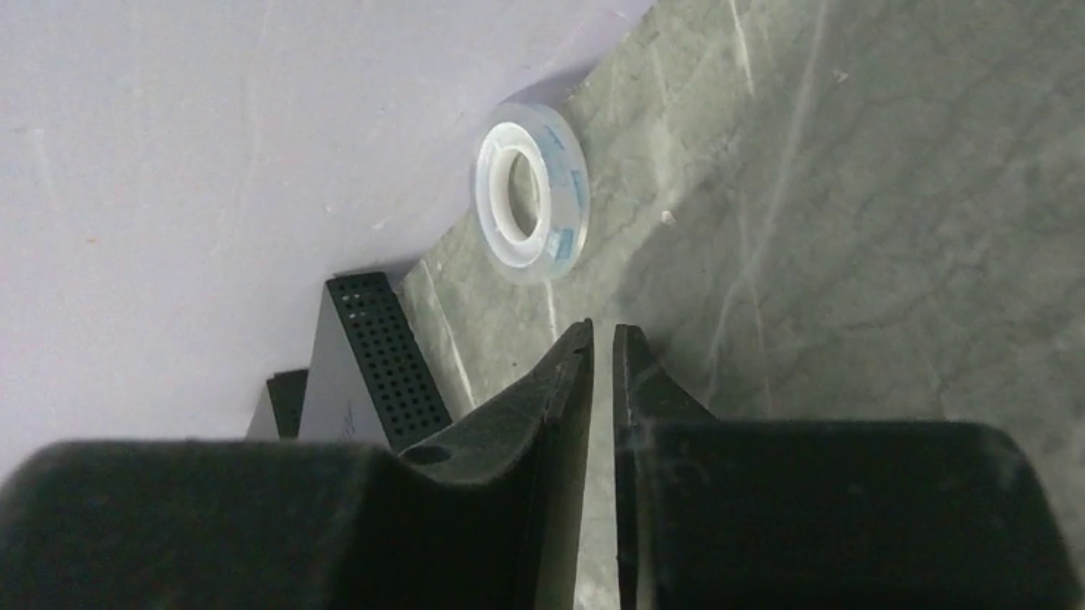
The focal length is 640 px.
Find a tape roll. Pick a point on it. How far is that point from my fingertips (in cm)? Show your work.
Where the fingertips would meet: pixel (605, 335), depth: about 14.9 cm
Tape roll: pixel (534, 257), depth: about 17.2 cm
Forward = object depth - fingertip depth = 17.2 - 14.9 = 2.3 cm
Right of the fingertips: about -2.0 cm
Down from the fingertips: about -1.8 cm
Distance = sqrt(forward^2 + right^2 + down^2) = sqrt(2.3^2 + (-2.0)^2 + (-1.8)^2) = 3.5 cm
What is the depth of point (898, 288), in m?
0.102
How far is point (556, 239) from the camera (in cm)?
16.4
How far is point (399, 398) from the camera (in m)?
0.245
